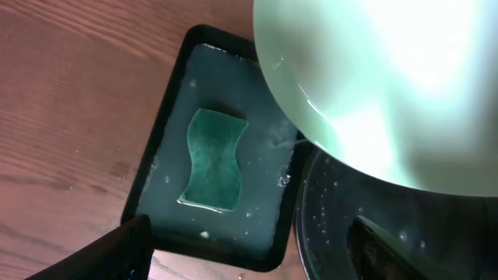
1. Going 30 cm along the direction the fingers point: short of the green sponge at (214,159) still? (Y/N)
N
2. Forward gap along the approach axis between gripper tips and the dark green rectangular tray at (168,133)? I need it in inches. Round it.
9 in
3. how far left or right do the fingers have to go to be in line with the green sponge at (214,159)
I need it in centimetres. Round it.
left by 4 cm
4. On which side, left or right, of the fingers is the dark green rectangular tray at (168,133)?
left
